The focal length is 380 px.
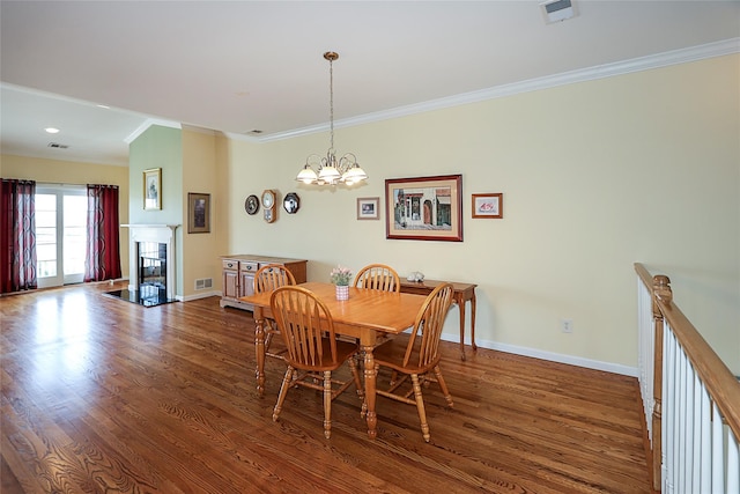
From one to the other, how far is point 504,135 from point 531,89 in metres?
0.46

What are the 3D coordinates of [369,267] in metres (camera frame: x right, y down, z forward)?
(-0.01, 0.20, 3.63)

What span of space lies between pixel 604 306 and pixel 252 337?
362cm

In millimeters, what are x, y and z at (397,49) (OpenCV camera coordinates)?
(207, -1506, 2924)

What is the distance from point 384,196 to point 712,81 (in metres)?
3.04

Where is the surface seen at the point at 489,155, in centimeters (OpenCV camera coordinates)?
(121, -92, 388)

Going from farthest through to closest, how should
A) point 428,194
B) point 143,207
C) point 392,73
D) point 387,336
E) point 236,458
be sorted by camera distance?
1. point 143,207
2. point 428,194
3. point 392,73
4. point 387,336
5. point 236,458

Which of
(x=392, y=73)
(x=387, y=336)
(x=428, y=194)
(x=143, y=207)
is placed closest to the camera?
(x=387, y=336)

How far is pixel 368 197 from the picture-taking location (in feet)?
15.7

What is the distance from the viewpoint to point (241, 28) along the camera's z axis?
261cm

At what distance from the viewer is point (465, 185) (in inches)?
159

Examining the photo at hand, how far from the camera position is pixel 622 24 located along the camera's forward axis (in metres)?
2.59

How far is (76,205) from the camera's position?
780 cm

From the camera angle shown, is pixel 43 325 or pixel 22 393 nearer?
pixel 22 393

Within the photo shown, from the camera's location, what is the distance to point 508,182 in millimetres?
3789

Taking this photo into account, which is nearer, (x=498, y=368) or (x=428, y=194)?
(x=498, y=368)

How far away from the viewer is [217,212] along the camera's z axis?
22.1 feet

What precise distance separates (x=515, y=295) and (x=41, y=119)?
697 cm

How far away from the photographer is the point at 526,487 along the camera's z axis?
76.7 inches

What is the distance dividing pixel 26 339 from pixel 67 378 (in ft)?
5.56

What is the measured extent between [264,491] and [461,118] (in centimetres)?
365

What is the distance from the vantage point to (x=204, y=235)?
259 inches
